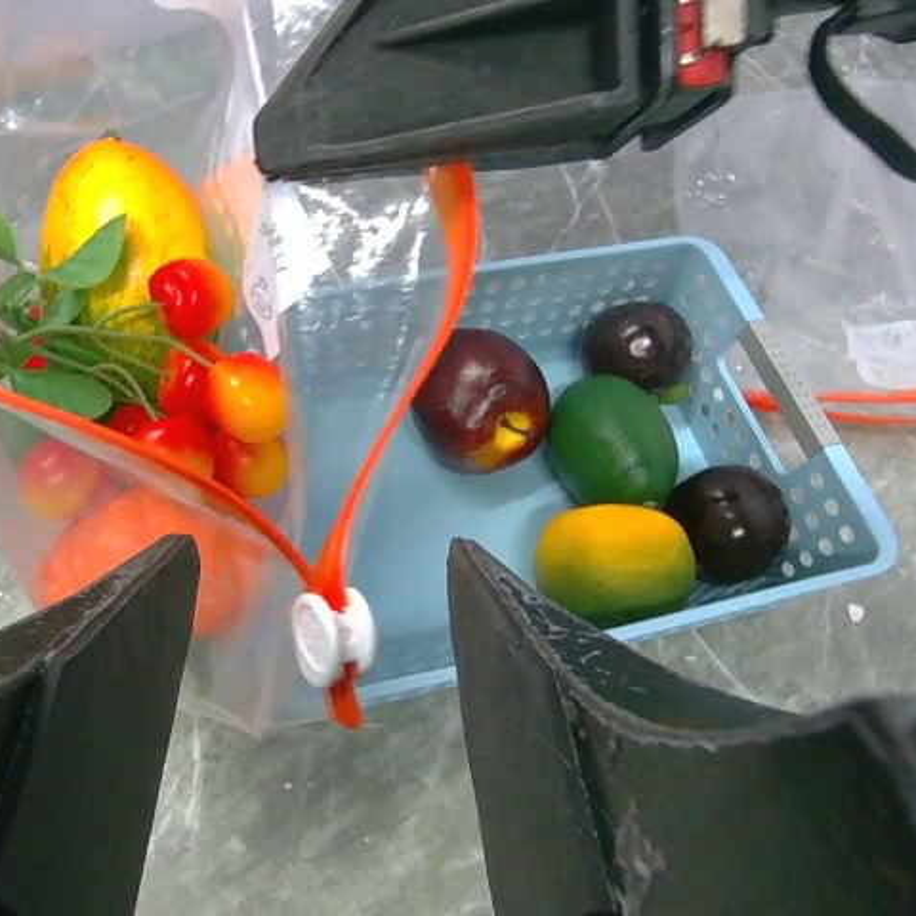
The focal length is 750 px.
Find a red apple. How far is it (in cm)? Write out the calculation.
Pixel: (481, 409)
Endpoints: (451, 465), (520, 348)
Span in pixels = sqrt((520 - 451)^2 + (465 - 348)^2) = 136 px
Physical span: about 7.2 cm
Depth = focal length * physical span / span in pixels = 750 * 7.2 / 136 = 39.7 cm
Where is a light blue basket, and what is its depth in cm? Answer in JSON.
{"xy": [537, 300], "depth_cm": 43.7}
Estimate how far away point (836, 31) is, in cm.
17.0
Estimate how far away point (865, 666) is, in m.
0.396
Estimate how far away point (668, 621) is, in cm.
31.6
